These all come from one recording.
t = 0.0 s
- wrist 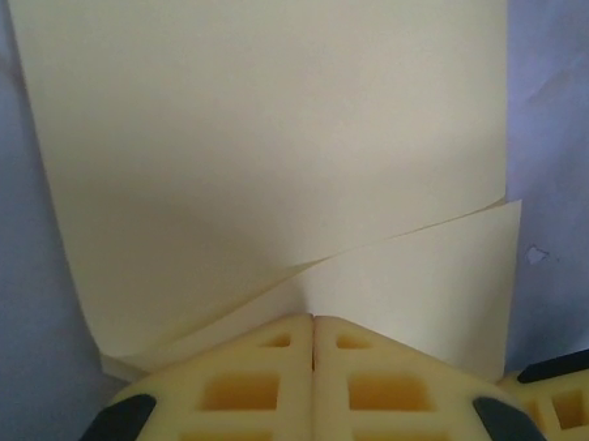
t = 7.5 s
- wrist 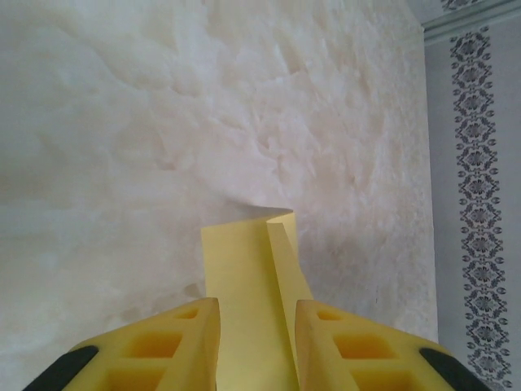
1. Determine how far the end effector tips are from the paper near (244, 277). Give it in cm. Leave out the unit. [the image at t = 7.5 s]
11.7
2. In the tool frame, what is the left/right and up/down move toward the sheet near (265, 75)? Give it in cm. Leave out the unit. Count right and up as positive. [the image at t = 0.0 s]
(-0.8, +4.7)
